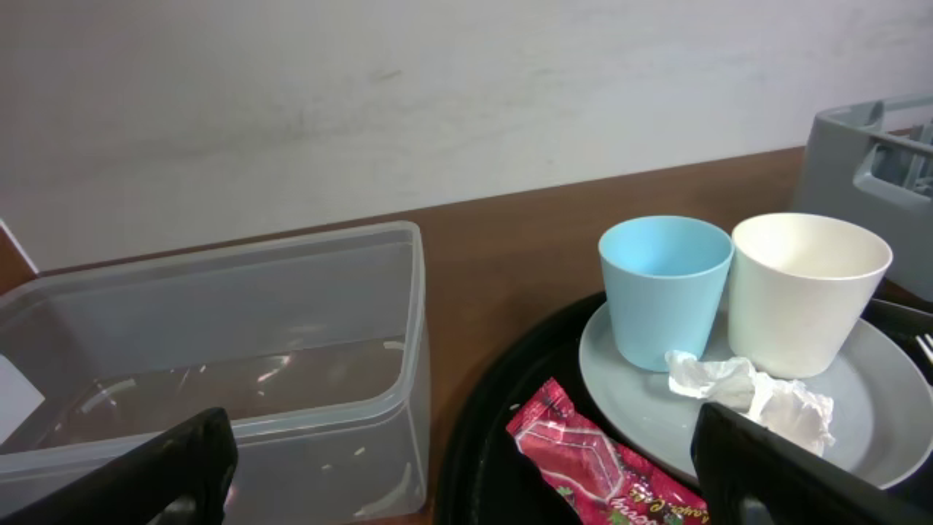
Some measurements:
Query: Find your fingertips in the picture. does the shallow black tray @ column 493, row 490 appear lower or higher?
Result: lower
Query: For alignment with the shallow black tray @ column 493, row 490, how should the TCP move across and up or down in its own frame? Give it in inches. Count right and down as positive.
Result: (0.6, 6.1)
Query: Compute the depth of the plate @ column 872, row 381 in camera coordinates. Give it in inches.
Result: 11.1
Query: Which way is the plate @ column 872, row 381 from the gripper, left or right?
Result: right
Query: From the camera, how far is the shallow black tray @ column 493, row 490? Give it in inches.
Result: 10.3
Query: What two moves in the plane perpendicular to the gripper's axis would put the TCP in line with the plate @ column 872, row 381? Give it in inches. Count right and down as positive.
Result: (9.6, 4.5)
